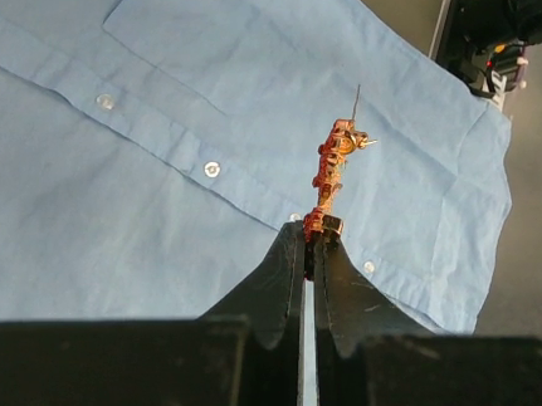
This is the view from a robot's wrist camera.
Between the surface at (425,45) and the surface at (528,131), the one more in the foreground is the surface at (425,45).
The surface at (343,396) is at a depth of 4.7 centimetres.
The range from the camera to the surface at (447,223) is 49.7 centimetres.
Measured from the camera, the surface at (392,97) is 46.7 centimetres away.
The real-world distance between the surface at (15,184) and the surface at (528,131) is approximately 55.6 centimetres.
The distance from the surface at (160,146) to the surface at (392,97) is 23.5 centimetres.
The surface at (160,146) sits 35.7 centimetres from the camera.
